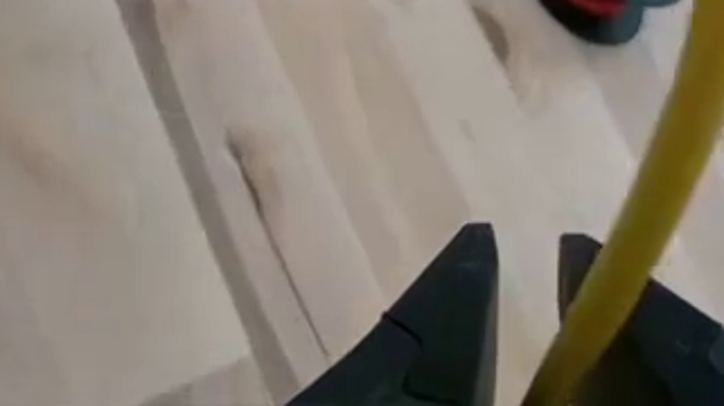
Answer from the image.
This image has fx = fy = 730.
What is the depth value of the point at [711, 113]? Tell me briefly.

Estimated at 5.8 centimetres.

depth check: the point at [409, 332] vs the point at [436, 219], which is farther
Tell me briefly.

It's the point at [436, 219].

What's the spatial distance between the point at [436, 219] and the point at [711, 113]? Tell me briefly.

I'd say 19.4 centimetres.

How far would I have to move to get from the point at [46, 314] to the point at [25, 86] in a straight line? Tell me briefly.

approx 6.6 centimetres

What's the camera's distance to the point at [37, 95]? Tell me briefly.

Estimated at 22.0 centimetres.

